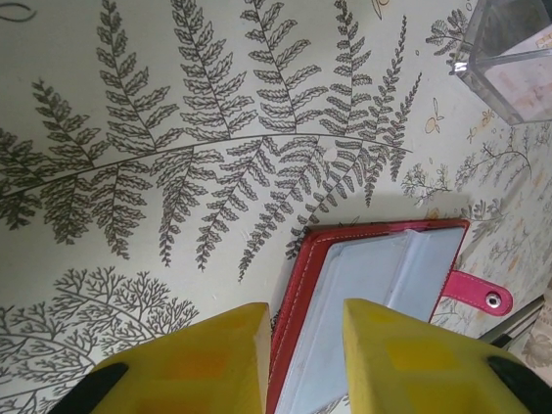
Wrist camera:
fingertip distance (the open card holder located at (x=370, y=287)) - 94 millimeters
